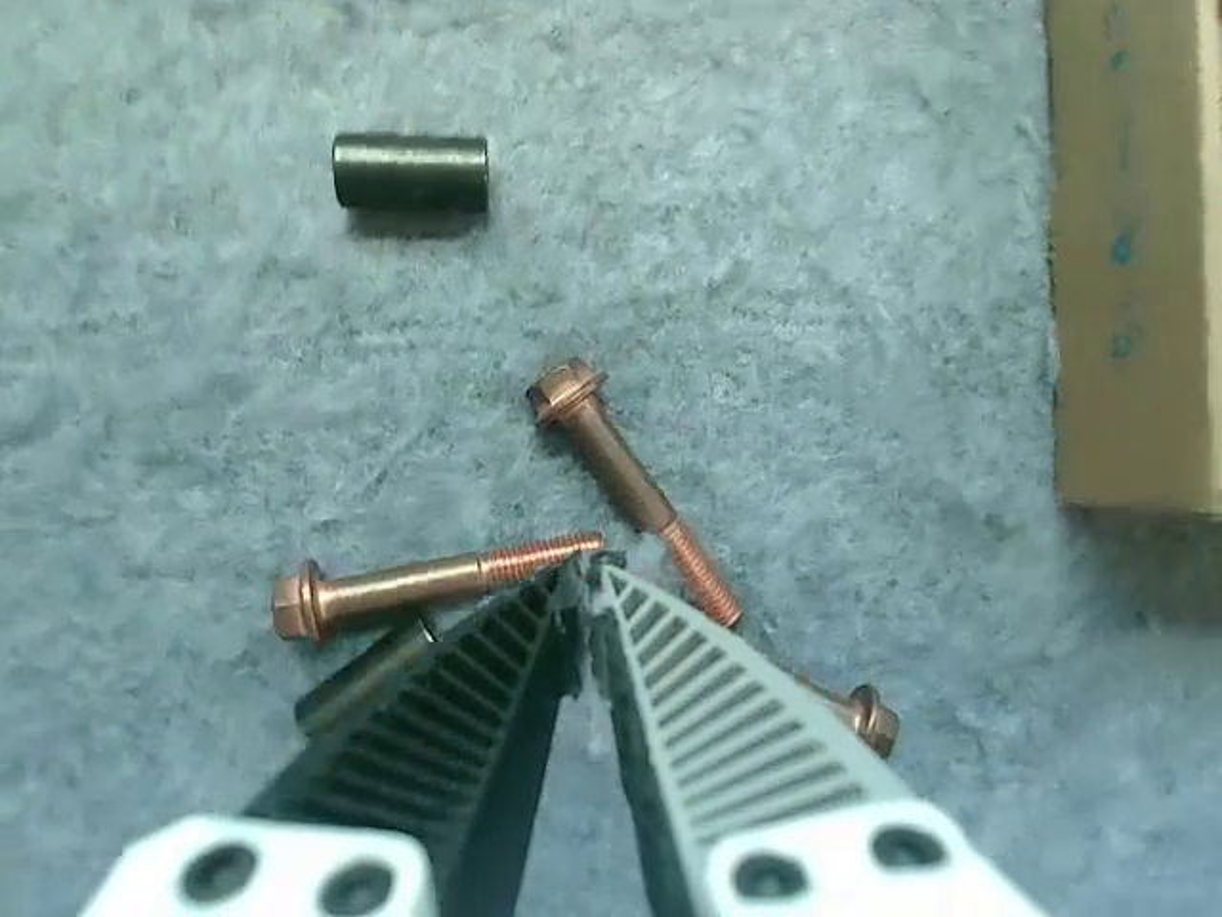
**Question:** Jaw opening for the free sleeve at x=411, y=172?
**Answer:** Approximately 1.7 cm.

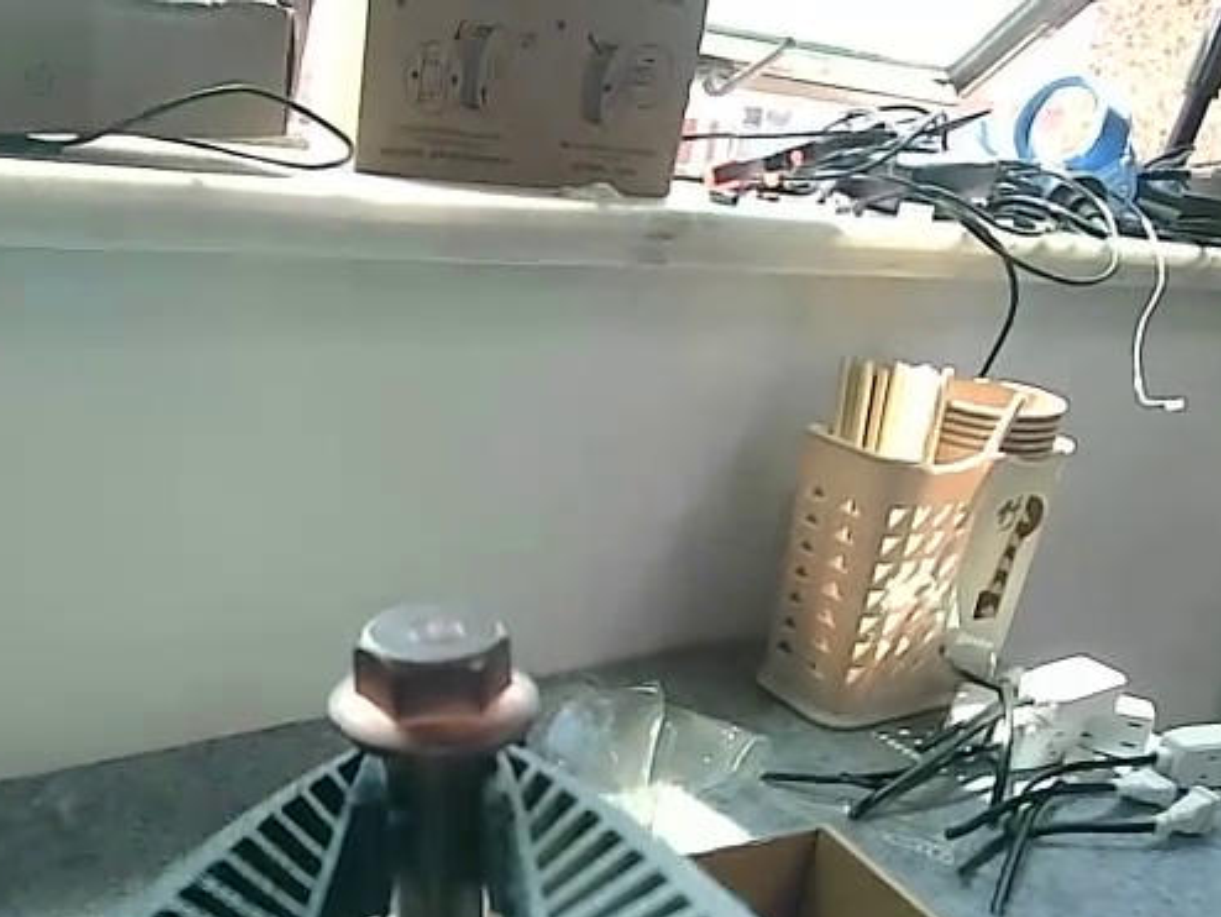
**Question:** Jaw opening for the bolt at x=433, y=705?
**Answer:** Approximately 1.5 cm.

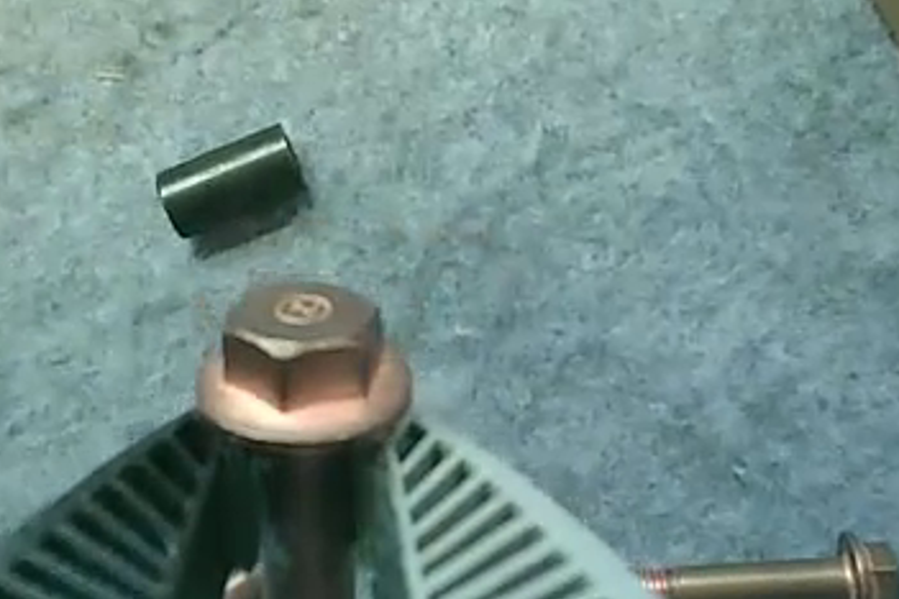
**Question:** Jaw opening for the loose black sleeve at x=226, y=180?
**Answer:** Approximately 1.9 cm.

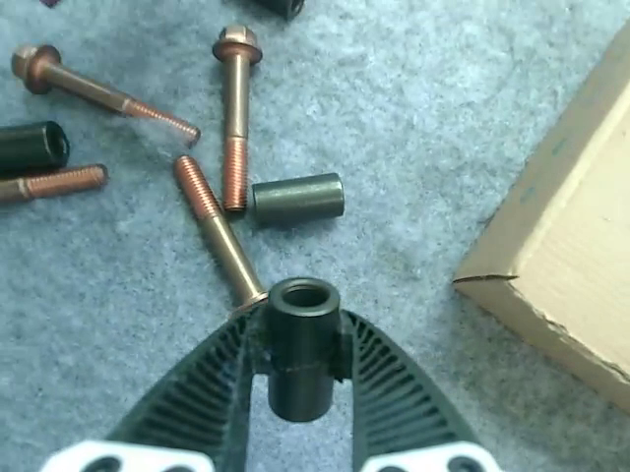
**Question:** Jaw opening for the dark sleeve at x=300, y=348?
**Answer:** Approximately 1.9 cm.

